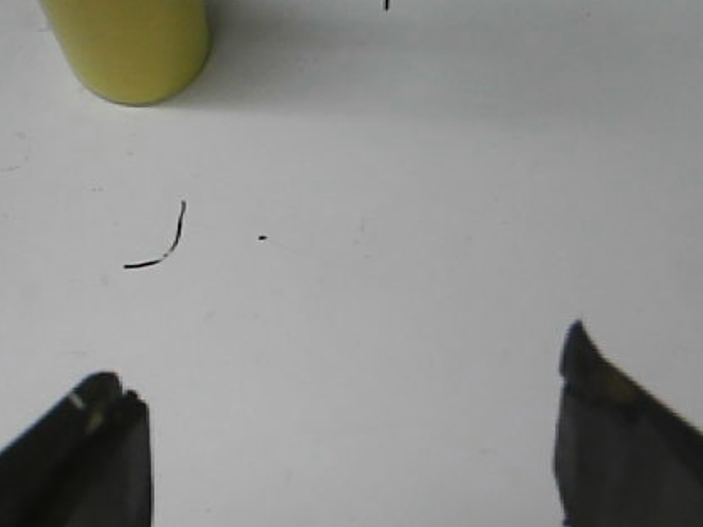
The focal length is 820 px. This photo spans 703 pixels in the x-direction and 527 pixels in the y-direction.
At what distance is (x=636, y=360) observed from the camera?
327 millimetres

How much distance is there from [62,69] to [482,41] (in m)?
0.190

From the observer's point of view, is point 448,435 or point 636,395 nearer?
point 636,395

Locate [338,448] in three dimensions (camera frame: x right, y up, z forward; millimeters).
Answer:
(-5, -68, 310)

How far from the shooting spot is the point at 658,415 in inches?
3.79

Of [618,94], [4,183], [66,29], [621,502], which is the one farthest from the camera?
[618,94]

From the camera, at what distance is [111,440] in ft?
0.331

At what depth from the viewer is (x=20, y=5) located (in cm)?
36.9

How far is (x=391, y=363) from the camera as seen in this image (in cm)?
32.2

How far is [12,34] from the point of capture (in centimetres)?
36.4

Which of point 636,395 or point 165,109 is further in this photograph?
point 165,109

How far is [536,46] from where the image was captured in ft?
1.236

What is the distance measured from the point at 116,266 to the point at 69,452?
0.249m

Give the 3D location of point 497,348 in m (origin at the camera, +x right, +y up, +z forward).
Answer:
(0.057, -0.033, 0.326)

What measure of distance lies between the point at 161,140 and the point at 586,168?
18.3 cm

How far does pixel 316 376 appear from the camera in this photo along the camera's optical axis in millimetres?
319

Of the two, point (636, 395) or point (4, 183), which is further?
point (4, 183)

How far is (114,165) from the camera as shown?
345 millimetres

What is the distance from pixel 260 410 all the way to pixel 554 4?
23.1 centimetres

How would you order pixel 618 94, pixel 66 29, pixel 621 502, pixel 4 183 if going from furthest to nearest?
pixel 618 94, pixel 4 183, pixel 66 29, pixel 621 502

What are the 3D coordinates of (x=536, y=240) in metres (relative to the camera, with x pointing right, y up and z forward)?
(0.076, 0.010, 0.343)

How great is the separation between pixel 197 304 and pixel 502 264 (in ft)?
0.406

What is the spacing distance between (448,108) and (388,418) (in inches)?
5.45
